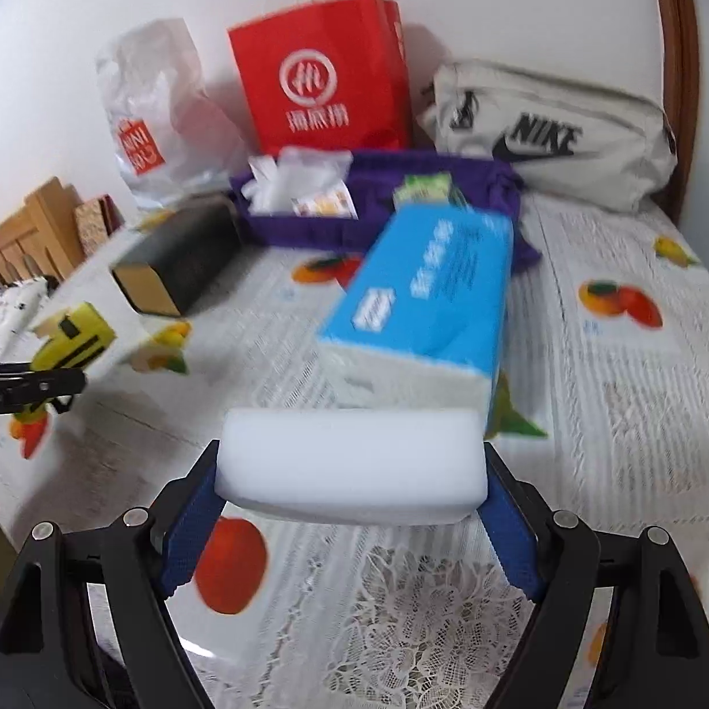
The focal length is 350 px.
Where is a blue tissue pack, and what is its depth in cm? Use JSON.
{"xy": [412, 336], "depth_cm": 16.2}
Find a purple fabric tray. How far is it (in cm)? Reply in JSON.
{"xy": [488, 185], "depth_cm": 34.2}
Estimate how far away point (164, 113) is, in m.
0.38
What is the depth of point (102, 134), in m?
0.59
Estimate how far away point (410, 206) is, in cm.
25.5
